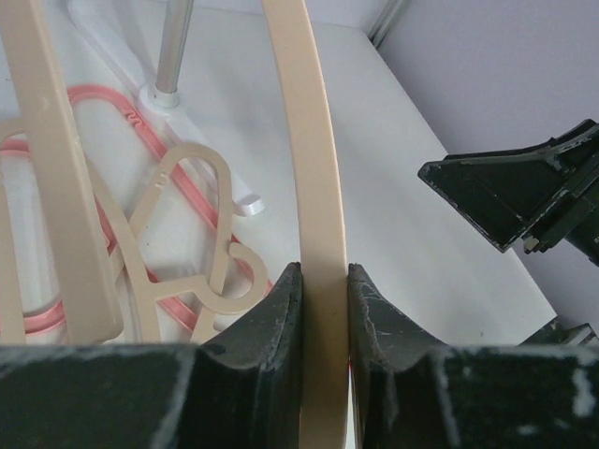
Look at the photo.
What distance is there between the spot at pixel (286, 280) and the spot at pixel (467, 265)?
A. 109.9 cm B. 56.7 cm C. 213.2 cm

B. 56.7 cm

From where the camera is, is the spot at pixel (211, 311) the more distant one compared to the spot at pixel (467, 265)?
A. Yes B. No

B. No

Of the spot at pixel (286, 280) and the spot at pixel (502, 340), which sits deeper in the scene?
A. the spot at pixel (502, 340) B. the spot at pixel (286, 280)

A. the spot at pixel (502, 340)

